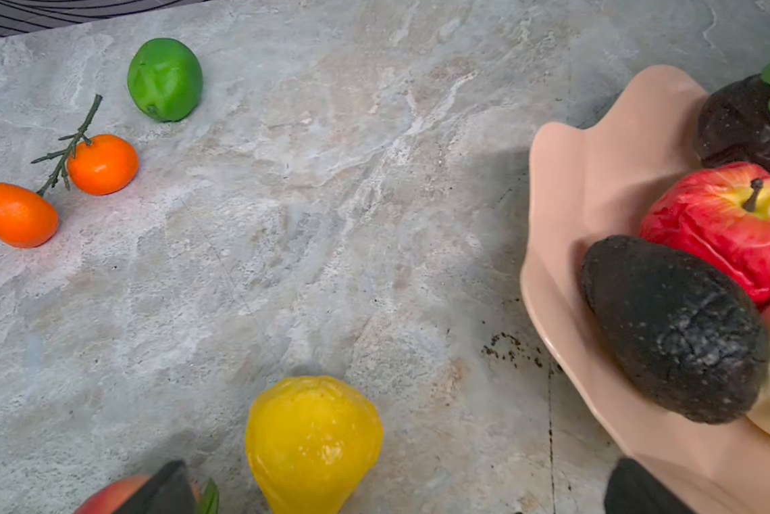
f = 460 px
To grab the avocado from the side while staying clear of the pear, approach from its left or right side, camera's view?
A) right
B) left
A
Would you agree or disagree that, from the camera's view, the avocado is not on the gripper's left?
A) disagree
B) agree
B
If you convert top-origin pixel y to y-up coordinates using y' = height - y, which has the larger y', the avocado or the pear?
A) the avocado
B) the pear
A
